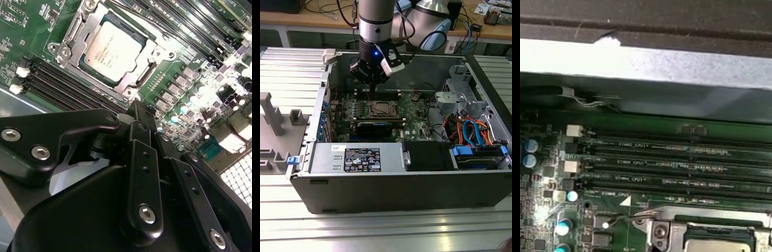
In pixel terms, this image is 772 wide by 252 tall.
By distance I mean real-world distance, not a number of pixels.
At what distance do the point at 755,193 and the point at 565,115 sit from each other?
0.124 metres

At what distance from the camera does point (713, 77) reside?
0.076 meters

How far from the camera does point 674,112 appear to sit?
8.25 inches

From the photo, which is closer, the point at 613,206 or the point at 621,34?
the point at 621,34

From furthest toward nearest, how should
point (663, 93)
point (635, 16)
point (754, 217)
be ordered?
1. point (754, 217)
2. point (663, 93)
3. point (635, 16)

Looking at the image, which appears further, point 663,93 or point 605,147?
point 605,147

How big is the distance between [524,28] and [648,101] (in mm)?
123

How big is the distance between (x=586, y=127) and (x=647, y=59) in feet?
0.480

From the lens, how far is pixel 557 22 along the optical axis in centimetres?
7.5

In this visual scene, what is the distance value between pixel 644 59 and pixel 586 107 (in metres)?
0.141

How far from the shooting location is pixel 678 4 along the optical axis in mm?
75

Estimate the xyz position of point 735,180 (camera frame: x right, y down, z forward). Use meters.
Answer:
(0.053, 0.032, 0.220)

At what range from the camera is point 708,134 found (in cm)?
22.2

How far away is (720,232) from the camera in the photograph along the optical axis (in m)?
0.215

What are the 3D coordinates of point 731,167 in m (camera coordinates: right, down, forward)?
(0.051, 0.025, 0.220)

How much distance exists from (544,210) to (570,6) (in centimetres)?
16.9

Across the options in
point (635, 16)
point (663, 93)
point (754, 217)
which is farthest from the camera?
point (754, 217)

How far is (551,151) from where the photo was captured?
222mm

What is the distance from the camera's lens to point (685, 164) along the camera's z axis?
0.221 meters

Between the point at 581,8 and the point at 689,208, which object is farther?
the point at 689,208

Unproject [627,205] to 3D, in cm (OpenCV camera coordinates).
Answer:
(-1.1, 4.8, 22.0)

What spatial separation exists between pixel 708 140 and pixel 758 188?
1.62 inches

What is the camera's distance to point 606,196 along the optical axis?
22.0 centimetres
